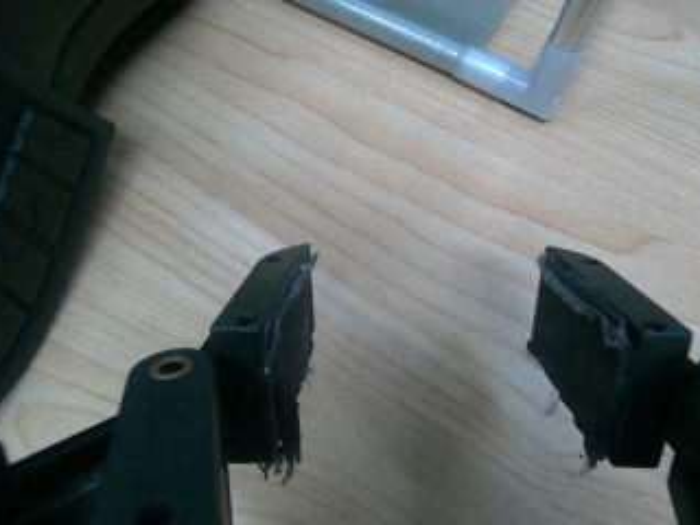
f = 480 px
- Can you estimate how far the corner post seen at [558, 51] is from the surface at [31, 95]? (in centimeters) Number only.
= 14.6
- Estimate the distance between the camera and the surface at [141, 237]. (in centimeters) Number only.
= 13.8
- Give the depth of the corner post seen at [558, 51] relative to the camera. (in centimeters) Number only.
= 13.5
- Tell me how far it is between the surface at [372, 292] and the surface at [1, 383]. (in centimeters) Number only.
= 9.5
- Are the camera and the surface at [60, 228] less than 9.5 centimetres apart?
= No
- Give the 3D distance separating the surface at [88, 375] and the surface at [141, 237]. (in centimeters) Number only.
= 3.9
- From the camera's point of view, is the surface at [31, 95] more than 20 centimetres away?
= No
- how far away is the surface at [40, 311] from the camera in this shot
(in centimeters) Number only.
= 12.5
